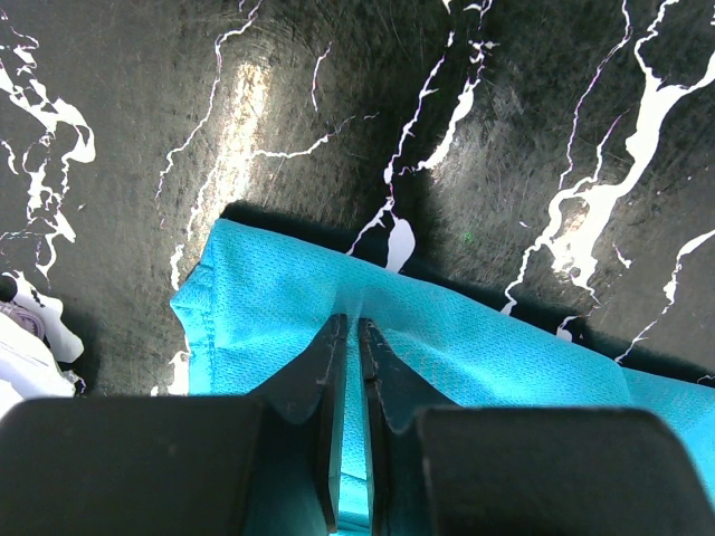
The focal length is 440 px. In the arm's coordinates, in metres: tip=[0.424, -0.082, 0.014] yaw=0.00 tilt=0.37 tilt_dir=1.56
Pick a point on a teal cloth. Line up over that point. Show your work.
Teal cloth: at (264, 289)
Where the gripper would land: (353, 328)
Offset right in the picture ≈ -0.028 m
Offset up in the picture ≈ 0.018 m
Picture right, in the arm's axes = (cos(yaw), sin(yaw)) = (cos(0.00), sin(0.00)) = (1.000, 0.000)
Picture up, in the arm's axes = (-sin(yaw), cos(yaw)) = (0.000, 1.000)
Move = offset right · picture right + offset up · picture up = -0.028 · (1.000, 0.000) + 0.018 · (0.000, 1.000) = (-0.028, 0.018) m
New position = tip + move = (0.424, -0.082) + (-0.028, 0.018) = (0.396, -0.064) m
Length of the move = √((-0.028)² + 0.018²) = 0.033 m
Already lined up (within 0.02 m)? 0.033 ≥ 0.02, so no
